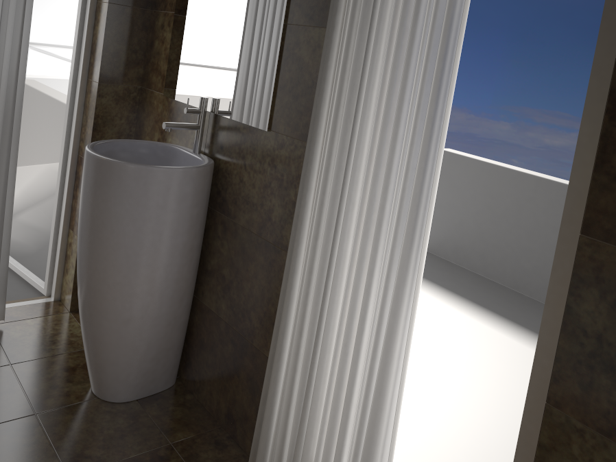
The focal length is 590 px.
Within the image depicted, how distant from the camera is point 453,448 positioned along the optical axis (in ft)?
8.01

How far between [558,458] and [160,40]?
2092mm

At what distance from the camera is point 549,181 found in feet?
12.9

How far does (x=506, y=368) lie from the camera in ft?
10.3

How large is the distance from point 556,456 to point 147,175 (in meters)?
1.34

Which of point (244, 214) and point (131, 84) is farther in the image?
point (131, 84)

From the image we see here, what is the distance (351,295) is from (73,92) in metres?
1.77

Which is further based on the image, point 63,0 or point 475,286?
point 475,286

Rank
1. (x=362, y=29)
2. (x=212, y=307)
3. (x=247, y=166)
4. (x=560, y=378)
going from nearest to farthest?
(x=560, y=378) < (x=362, y=29) < (x=247, y=166) < (x=212, y=307)

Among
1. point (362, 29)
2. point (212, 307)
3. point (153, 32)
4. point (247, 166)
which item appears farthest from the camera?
point (153, 32)

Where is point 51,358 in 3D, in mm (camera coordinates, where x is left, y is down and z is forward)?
(1012, 492, 2480)

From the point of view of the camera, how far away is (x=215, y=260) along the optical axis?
7.40 ft

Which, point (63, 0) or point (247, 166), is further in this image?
point (63, 0)

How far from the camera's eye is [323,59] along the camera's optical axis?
1.67 metres

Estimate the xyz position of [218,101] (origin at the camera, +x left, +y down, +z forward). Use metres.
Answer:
(0.33, -0.48, 2.16)

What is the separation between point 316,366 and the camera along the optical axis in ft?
5.90

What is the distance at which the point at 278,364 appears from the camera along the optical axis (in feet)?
6.26

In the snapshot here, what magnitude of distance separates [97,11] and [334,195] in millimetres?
1601

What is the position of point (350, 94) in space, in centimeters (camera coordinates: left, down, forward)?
(-12, -37, 160)

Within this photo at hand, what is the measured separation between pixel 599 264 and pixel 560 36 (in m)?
14.8

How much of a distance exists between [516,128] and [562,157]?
4.16 feet

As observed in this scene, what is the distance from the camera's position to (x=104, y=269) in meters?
2.04

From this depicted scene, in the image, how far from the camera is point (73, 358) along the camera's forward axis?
8.23 ft
